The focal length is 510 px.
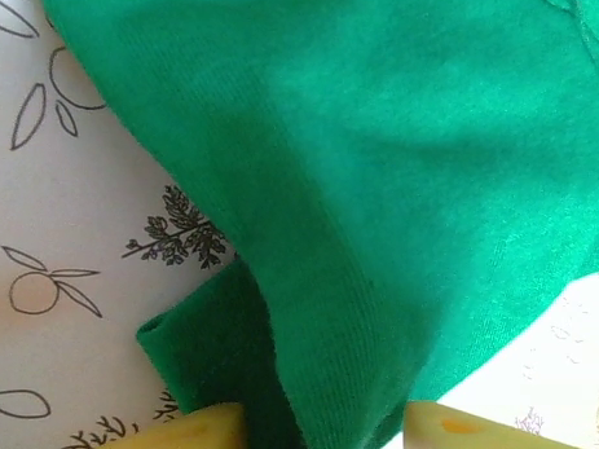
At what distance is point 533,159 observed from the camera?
0.333ft

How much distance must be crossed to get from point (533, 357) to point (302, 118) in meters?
0.107

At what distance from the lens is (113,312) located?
0.083m

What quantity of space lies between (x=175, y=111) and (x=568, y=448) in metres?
0.075

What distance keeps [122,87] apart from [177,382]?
0.049 m

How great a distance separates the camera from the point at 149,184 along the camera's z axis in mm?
83

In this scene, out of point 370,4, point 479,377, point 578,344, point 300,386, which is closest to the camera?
point 300,386

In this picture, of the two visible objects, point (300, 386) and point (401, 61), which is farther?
point (401, 61)

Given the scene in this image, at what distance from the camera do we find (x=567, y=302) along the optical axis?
0.481 feet

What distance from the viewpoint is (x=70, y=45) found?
0.243 feet

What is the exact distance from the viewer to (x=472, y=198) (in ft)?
0.304

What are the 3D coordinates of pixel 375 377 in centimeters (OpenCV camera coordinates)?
(1.1, 2.2, 7.2)

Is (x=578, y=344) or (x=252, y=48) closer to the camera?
(x=252, y=48)

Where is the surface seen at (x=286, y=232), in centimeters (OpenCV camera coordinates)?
(-0.2, 0.1, 7.5)

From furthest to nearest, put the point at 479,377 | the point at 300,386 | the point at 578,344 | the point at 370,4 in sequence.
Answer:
the point at 578,344 > the point at 479,377 > the point at 370,4 > the point at 300,386

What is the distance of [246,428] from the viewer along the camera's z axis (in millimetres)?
89

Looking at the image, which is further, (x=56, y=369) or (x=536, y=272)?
(x=536, y=272)

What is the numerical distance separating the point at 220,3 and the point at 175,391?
6.5 centimetres

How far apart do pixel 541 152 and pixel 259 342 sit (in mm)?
69

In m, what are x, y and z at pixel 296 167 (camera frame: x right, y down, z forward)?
(0.000, -0.008, 0.076)

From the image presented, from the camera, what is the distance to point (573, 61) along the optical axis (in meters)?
0.114

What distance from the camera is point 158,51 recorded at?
7.6 cm

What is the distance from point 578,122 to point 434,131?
42 millimetres
